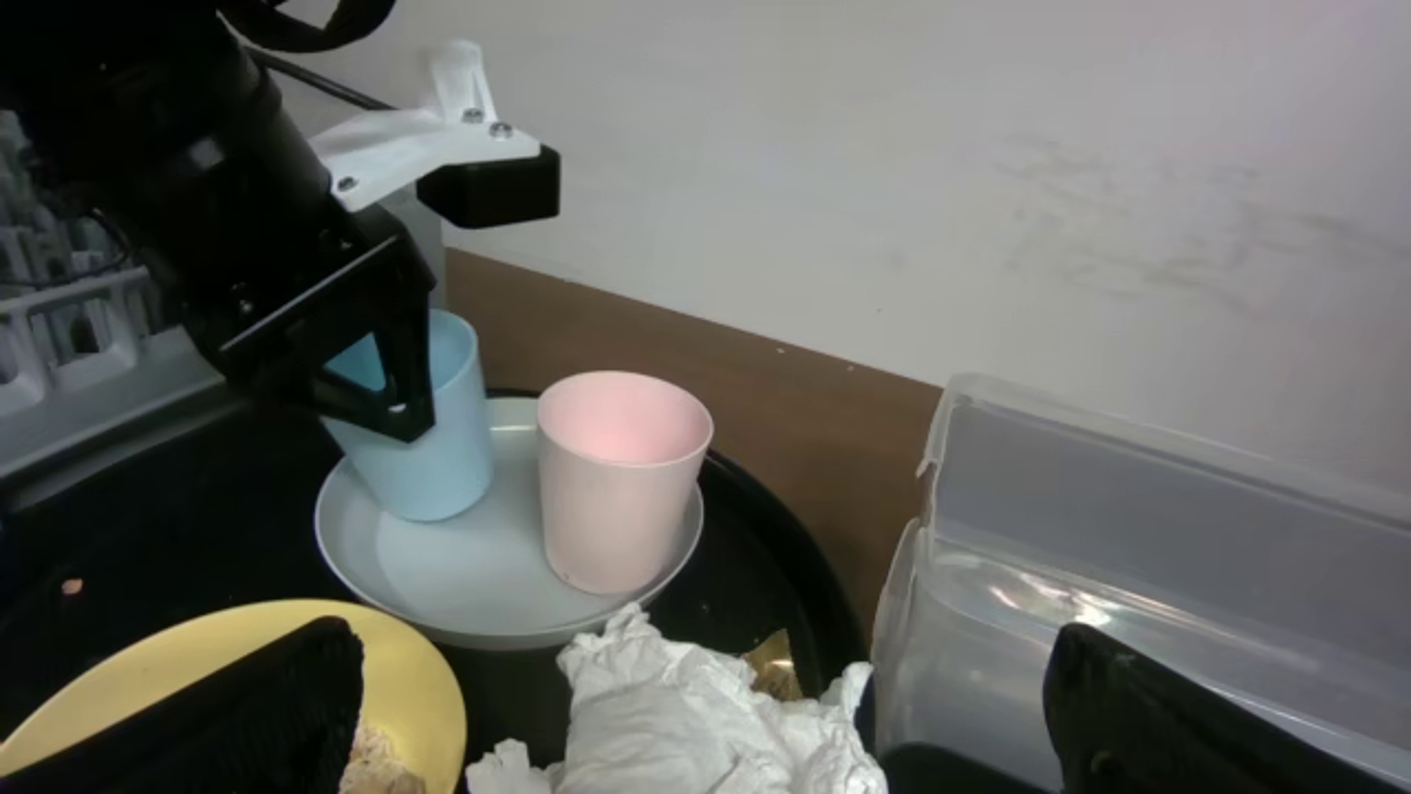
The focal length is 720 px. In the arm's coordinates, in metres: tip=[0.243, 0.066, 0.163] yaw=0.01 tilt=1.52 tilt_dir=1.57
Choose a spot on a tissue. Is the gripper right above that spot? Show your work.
Tissue: at (706, 717)
Going straight down, the gripper lands: below the picture
Offset right in the picture ~ 0.021 m
Offset up in the picture ~ 0.095 m
Picture right, in the arm's axes = (cos(yaw), sin(yaw)) = (cos(0.01), sin(0.01)) = (1.000, 0.010)
Picture up, in the arm's axes = (-sin(yaw), cos(yaw)) = (-0.010, 1.000)
Move = offset right * picture right + offset up * picture up = 0.021 * (1.000, 0.010) + 0.095 * (-0.010, 1.000) = (0.020, 0.095) m
New position = tip + move = (0.243, 0.066) + (0.020, 0.095) = (0.263, 0.161) m
Distance to move = sqrt(0.020**2 + 0.095**2) = 0.097 m
Lined up (within 0.02 m)? 0.097 >= 0.02, so no
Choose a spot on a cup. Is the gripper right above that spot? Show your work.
Cup: at (453, 444)
Going straight down, the gripper lands: below the picture
Offset right in the picture ~ -0.096 m
Offset up in the picture ~ 0.201 m
Picture right, in the arm's axes = (cos(yaw), sin(yaw)) = (cos(0.01), sin(0.01)) = (1.000, 0.010)
Picture up, in the arm's axes = (-sin(yaw), cos(yaw)) = (-0.010, 1.000)
Move = offset right * picture right + offset up * picture up = -0.096 * (1.000, 0.010) + 0.201 * (-0.010, 1.000) = (-0.098, 0.200) m
New position = tip + move = (0.243, 0.066) + (-0.098, 0.200) = (0.145, 0.266) m
Distance to move = sqrt((-0.098)**2 + 0.200**2) = 0.223 m
Lined up (within 0.02 m)? 0.223 >= 0.02, so no
